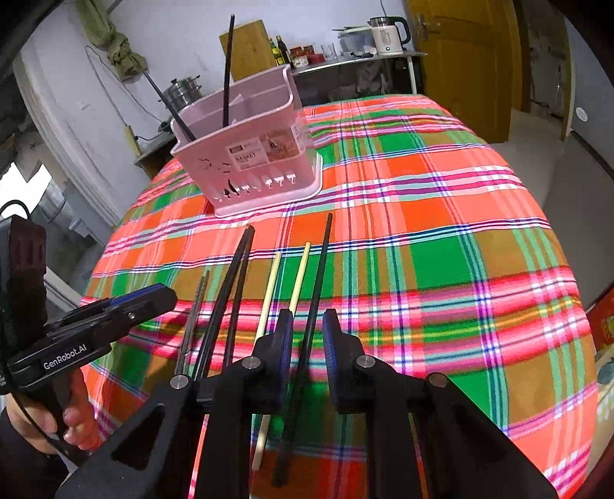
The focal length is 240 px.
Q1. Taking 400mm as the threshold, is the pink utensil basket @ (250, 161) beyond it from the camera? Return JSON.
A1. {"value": false}

